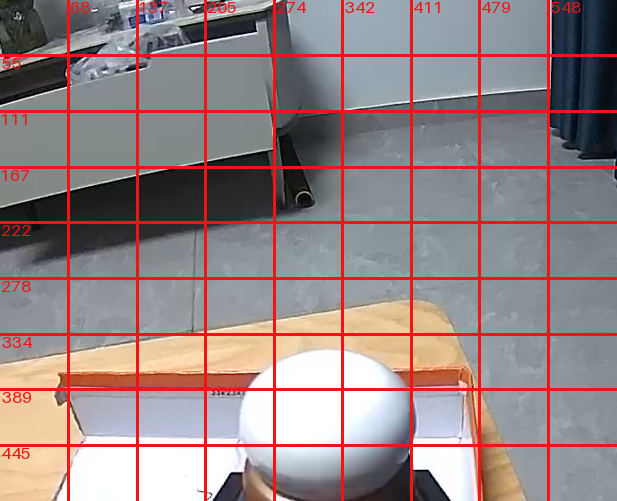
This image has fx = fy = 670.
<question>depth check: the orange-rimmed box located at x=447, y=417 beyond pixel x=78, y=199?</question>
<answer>no</answer>
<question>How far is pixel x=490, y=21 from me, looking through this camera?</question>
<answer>~1.66 meters</answer>
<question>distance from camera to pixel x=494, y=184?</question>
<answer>~1.46 meters</answer>
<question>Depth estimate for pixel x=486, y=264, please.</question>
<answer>~1.19 meters</answer>
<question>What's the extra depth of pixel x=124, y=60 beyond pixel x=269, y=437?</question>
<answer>~1.10 meters</answer>
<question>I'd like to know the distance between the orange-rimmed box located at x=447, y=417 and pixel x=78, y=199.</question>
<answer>~1.51 meters</answer>
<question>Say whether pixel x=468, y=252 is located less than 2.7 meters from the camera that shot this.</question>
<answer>yes</answer>
